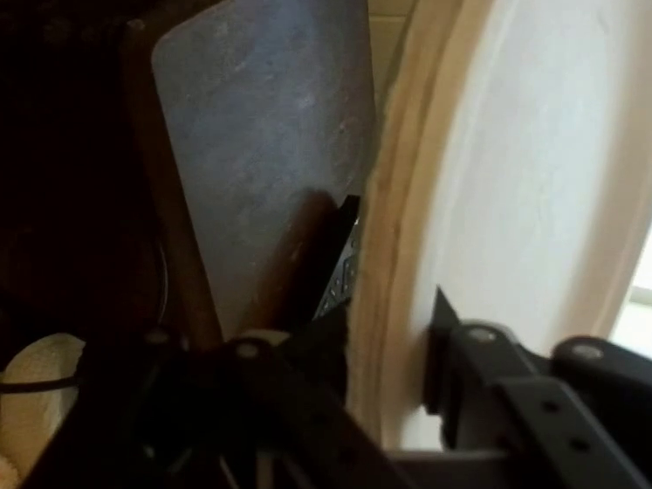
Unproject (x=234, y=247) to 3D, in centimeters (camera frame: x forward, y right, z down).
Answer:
(38.2, -5.6, 0.2)

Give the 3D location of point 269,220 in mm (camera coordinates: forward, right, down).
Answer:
(411, -37, -16)

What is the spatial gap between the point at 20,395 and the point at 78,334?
7.3 cm

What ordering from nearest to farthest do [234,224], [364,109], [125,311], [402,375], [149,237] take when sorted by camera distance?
[402,375], [149,237], [234,224], [125,311], [364,109]

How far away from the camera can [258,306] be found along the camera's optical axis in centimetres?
42.4

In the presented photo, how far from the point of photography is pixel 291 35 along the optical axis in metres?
0.384

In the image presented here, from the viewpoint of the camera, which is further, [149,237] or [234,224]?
[234,224]

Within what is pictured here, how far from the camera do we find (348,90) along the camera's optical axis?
1.540ft

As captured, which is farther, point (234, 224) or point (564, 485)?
point (234, 224)

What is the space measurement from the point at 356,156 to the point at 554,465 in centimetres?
43.3

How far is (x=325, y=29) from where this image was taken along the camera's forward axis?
41.9cm

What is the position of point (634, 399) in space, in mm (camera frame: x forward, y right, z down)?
(115, 52, 26)

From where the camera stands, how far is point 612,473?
0.274ft

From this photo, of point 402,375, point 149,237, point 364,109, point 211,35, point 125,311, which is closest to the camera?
point 402,375

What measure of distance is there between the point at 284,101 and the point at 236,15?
7.2cm

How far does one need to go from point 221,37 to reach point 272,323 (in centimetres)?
20.2

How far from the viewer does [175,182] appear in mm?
324

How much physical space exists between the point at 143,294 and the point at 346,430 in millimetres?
318

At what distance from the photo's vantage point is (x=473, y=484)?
0.091 m

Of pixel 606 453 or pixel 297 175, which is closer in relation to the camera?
pixel 606 453

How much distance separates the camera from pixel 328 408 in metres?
0.097

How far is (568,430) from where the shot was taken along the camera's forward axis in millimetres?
92

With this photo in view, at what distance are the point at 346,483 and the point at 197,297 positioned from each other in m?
0.297
